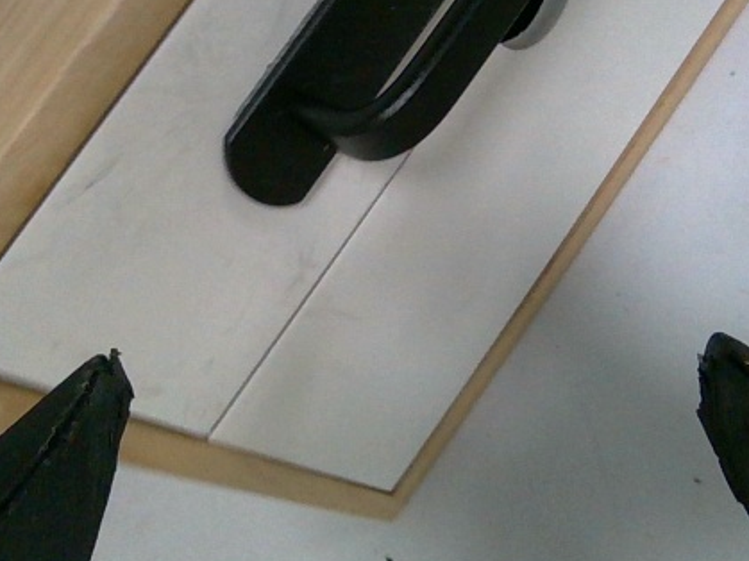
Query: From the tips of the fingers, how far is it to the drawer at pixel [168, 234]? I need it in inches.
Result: 2.8
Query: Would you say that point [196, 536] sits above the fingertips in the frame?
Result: no
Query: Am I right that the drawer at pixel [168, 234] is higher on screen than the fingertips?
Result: yes
